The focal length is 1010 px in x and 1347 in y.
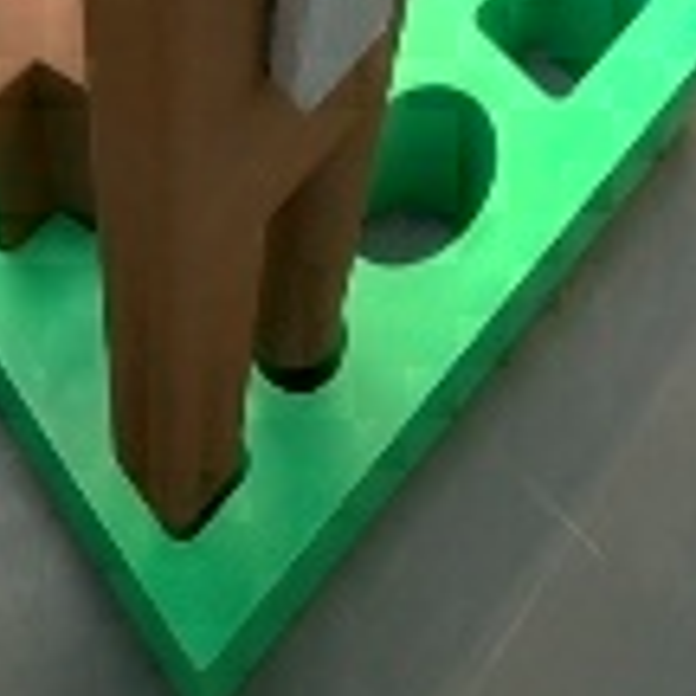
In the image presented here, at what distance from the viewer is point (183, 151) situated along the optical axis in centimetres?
14.5

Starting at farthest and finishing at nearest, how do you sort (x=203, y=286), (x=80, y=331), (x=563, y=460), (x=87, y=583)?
(x=563, y=460) > (x=87, y=583) > (x=80, y=331) > (x=203, y=286)

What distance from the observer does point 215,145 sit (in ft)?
0.496

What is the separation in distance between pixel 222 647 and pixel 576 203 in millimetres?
136

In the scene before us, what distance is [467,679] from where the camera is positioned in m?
0.298

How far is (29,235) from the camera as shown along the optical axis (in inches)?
10.62

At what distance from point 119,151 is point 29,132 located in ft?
0.334

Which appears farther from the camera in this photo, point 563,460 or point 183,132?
point 563,460

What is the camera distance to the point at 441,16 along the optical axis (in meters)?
0.315

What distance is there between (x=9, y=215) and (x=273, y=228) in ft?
0.275

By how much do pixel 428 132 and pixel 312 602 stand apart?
0.112 metres

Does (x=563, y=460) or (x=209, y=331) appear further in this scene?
(x=563, y=460)

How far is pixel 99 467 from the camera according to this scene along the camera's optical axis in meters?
0.252

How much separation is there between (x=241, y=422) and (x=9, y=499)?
106 mm

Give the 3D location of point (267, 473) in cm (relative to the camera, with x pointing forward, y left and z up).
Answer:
(25.8, 2.1, -2.3)

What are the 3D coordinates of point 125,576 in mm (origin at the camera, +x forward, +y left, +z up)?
(258, 56, -44)

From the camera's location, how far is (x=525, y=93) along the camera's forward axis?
30.8 cm

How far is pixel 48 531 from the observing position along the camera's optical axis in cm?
29.5

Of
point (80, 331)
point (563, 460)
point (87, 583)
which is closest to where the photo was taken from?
point (80, 331)

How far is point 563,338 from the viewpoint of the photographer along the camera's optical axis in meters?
0.338

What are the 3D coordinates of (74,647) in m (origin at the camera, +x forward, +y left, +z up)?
(0.286, 0.077, -0.063)

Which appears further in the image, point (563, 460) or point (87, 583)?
point (563, 460)

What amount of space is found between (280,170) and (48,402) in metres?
0.111
